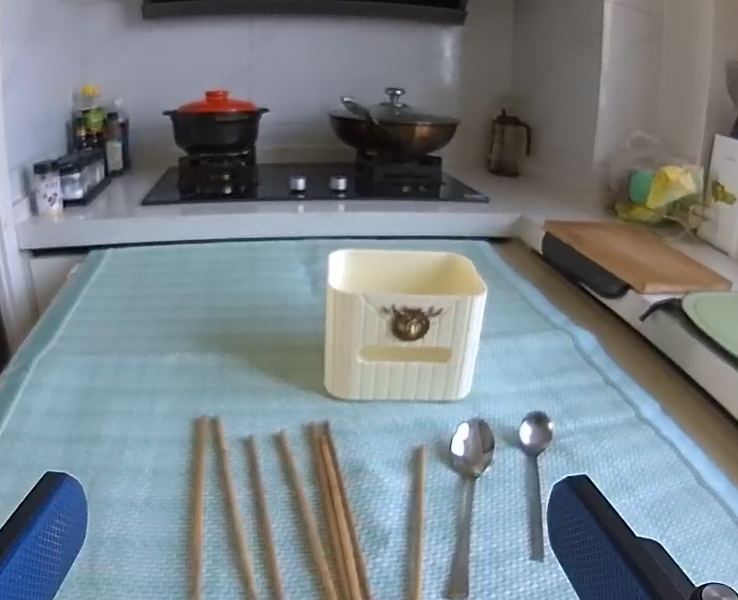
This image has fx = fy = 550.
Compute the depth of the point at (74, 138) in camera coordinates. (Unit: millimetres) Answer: about 1233 millimetres
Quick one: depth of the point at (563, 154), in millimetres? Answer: about 1324 millimetres
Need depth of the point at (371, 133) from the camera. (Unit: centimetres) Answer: about 119.9 centimetres
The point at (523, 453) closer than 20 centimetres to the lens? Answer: no
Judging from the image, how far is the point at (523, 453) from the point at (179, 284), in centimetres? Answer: about 58.0 centimetres
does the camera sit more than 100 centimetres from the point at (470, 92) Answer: yes
